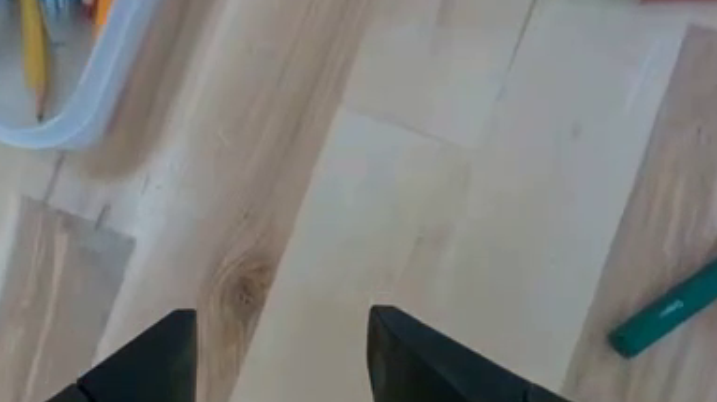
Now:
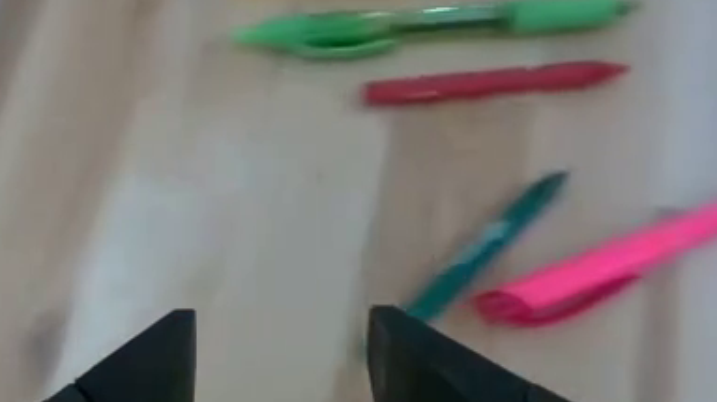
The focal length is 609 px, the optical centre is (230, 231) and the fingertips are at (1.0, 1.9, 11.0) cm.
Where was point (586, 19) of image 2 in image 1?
out of view
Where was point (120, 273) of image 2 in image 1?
[336, 221]
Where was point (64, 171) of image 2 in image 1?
[280, 98]
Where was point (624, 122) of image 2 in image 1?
out of view
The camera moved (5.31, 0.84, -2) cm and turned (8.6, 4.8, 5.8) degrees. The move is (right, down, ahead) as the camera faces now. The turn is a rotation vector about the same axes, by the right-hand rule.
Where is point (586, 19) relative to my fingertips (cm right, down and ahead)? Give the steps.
In image 1: out of view, so can't triangulate
Depth ≈ 20.5 cm
Right of the camera ≈ 12.1 cm
Down from the camera ≈ -7.3 cm
From the fingertips = (right, down, depth) − fingertips = (12.1, -7.3, 20.5) − (1.0, 1.9, 11.0) = (11.1, -9.2, 9.5) cm
Between the fingers? no
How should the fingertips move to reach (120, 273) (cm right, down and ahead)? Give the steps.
In image 1: (336, 221)
Lens distortion: small
Without the rotation = (336, 221) rotated by (-8.6, -4.8, -5.8) degrees = (288, 304)
Disparity in x = 288 − 120 = 168 px
Pixels from centre = 288 − 230 = 58 px
Depth = (focal length × move right − pixels from centre × move ahead) ÷ disparity = (609 × 5.31 − 58 × (-2)) ÷ 168 = (3233.79 − (-116)) ÷ 168 = 3349.79 ÷ 168 = 19.9 cm
Right of the camera = (x − centre x) × depth ÷ focal length = (120 − 230) × 19.9 ÷ 609 = -3.6 cm
Down from the camera = (y − centre y) × depth ÷ focal length = (273 − 231) × 19.9 ÷ 609 = 1.4 cm
From the fingertips = (right, down, depth) − fingertips = (-3.6, 1.4, 19.9) − (1.0, 1.9, 11.0) = (-4.6, -0.5, 8.9) cm
Between the fingers? no
